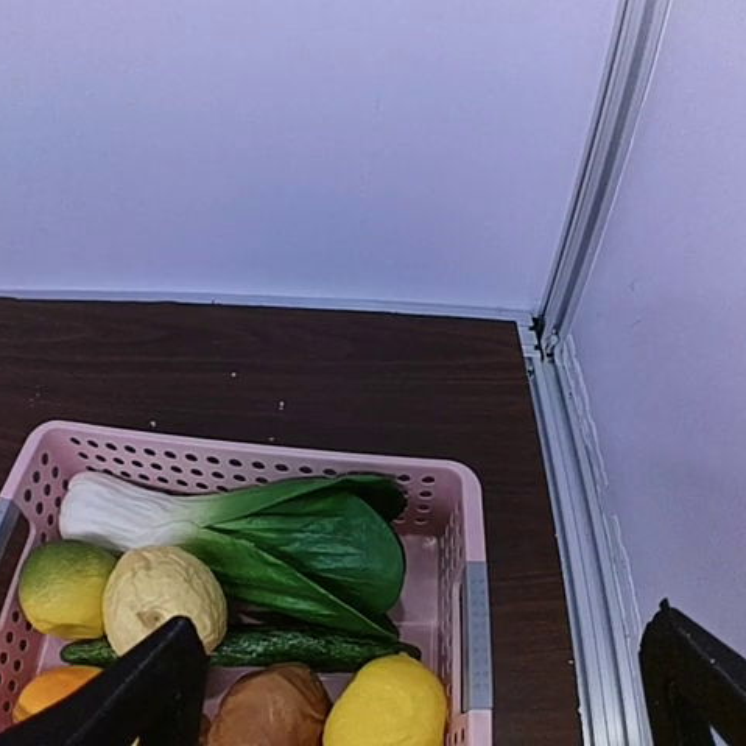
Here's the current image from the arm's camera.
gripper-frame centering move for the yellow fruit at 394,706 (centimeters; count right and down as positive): -1.3, 15.4
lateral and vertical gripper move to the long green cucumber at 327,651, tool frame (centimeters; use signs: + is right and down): -5.3, 17.1
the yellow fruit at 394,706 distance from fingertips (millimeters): 172
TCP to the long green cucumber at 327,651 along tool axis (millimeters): 121
